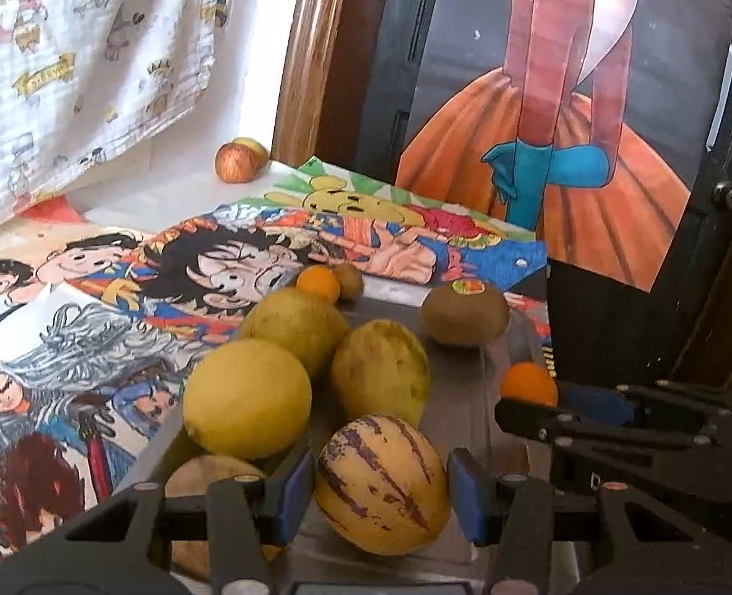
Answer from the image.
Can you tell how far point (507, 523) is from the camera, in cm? It's 7.7 cm away.
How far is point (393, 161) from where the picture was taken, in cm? It's about 89.8 cm away.
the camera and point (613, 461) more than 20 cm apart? no
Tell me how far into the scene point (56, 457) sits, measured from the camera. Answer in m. It's roughly 0.159 m from the lens.
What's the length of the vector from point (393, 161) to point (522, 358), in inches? About 26.6 in apart.
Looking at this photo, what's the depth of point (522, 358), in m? Somewhere near 0.305 m.
